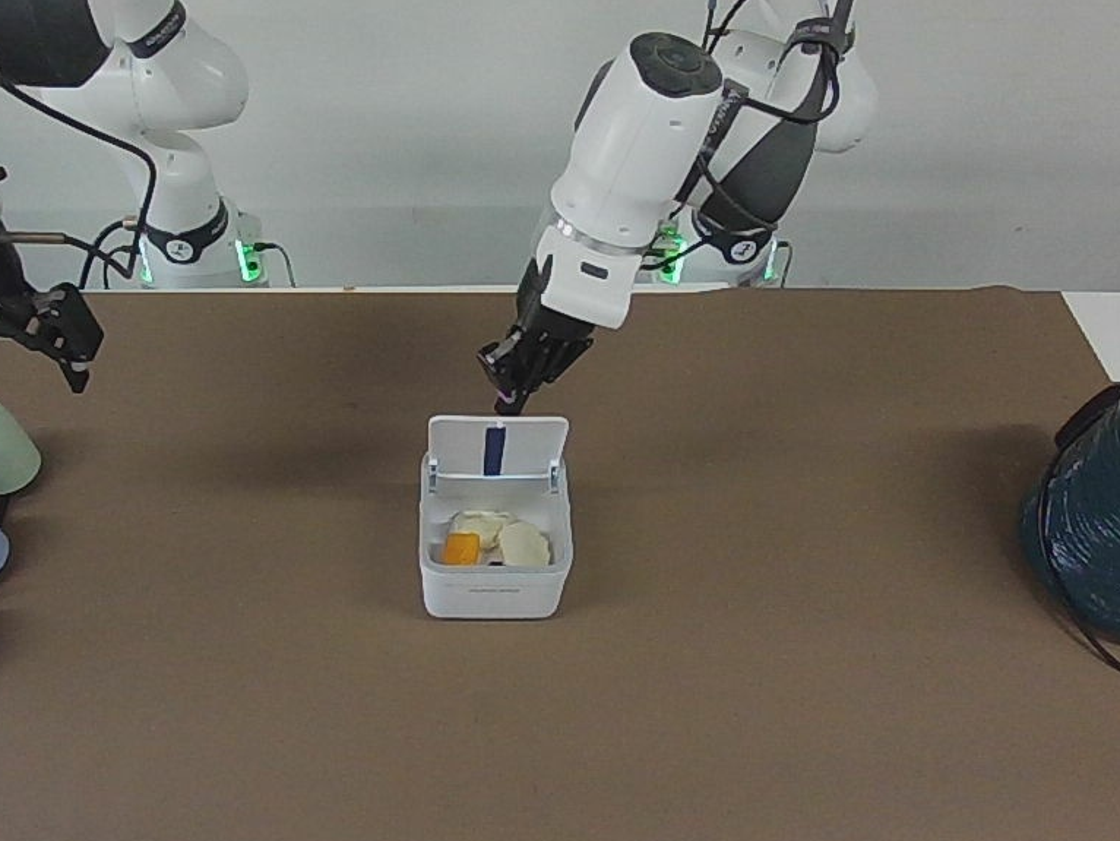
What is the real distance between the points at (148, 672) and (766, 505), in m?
0.707
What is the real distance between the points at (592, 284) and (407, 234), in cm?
136.0
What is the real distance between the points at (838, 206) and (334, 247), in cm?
110.0
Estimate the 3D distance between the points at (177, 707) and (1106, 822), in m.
0.902
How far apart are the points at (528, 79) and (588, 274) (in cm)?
116.1
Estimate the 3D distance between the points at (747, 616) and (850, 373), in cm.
39.7
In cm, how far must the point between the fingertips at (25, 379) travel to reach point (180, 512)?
31.6
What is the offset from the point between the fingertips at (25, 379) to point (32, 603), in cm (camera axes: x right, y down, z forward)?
-10.0, 21.7, 21.6
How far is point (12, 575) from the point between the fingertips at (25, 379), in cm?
33.0
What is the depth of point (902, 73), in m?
1.690
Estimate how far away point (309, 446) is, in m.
1.086
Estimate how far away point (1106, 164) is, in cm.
188.3
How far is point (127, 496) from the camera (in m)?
1.041
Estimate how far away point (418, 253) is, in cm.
200.3
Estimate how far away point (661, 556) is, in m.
1.010
